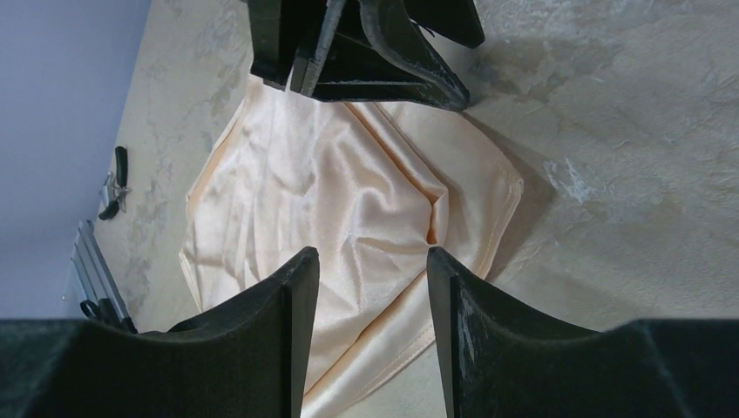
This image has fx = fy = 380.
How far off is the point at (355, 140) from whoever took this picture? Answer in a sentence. The range from the camera to the point at (355, 140) is 22.6 cm.
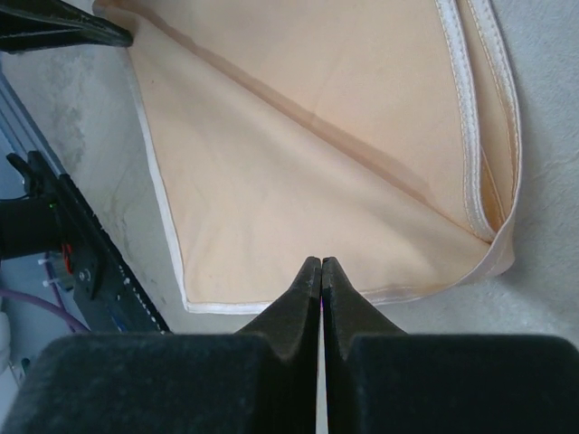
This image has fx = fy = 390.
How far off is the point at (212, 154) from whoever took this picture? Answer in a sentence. The range from the camera to the point at (212, 154) is 27.6 cm.
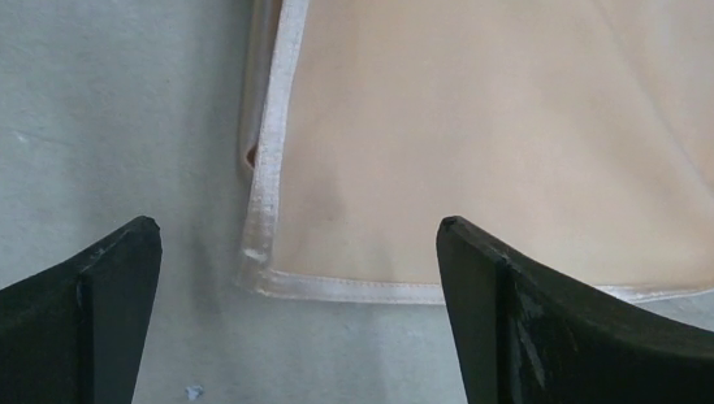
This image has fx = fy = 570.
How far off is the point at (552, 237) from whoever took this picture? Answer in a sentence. The range from the camera to the point at (552, 237) is 23.8 cm.
